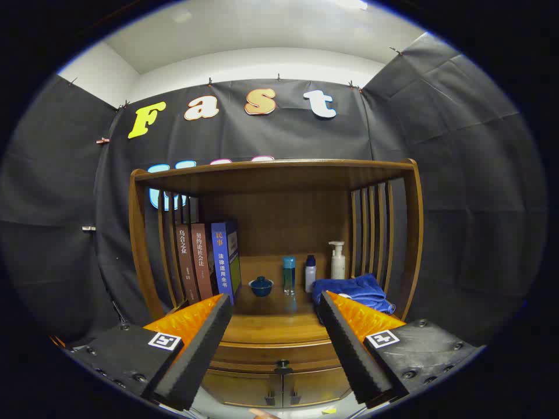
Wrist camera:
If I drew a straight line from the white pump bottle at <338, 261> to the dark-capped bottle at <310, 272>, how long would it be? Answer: I get 9.4 cm.
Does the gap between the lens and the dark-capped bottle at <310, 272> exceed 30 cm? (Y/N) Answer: Y
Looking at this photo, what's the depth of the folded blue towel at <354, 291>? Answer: Approximately 38.2 cm.
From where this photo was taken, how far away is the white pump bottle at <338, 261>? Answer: Roughly 54.6 cm.
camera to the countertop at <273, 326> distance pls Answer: 34.8 cm, roughly.
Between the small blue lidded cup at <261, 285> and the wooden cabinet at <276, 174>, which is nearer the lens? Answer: The wooden cabinet is nearer the lens.
